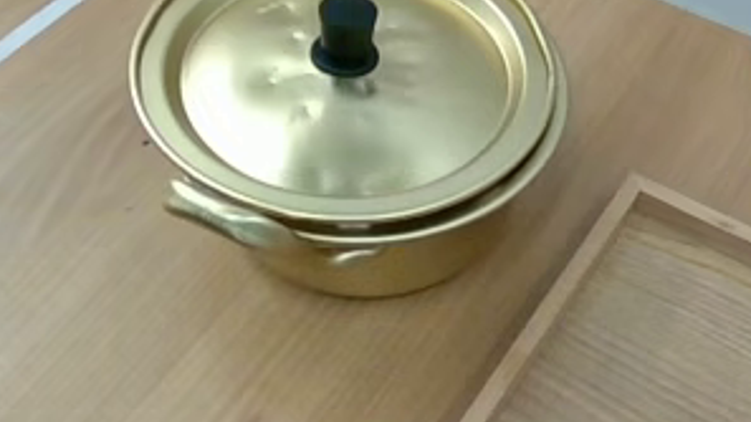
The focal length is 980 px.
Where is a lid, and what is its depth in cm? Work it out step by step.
Pixel: (337, 79)
Edges: (132, 78), (555, 78)
Size in pixels = 555 - 132 = 423 px
Actual size ≈ 16.8 cm
Depth = focal length × actual size / size in pixels = 980 × 16.8 / 423 = 38.9 cm
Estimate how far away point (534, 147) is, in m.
0.382
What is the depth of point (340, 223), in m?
0.348
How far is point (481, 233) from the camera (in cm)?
40.3
